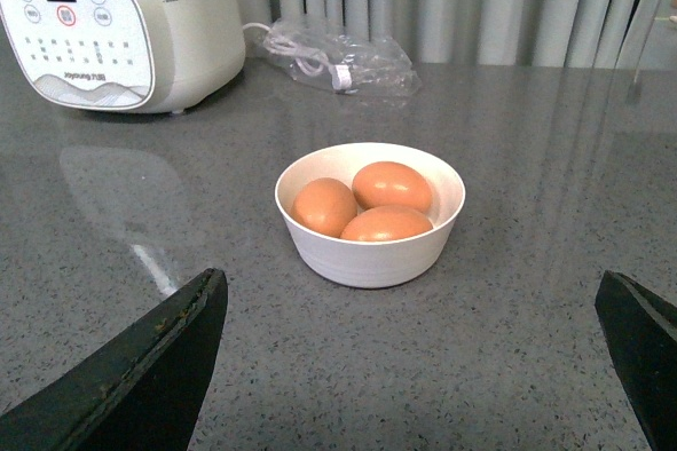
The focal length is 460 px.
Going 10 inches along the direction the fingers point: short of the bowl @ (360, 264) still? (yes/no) No
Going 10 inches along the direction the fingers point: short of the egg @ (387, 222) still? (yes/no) No
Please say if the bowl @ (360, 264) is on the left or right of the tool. Left
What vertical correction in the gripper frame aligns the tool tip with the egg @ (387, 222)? Down: 3.1 inches
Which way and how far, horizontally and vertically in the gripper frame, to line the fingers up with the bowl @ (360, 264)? Left: 0.5 inches and down: 3.7 inches
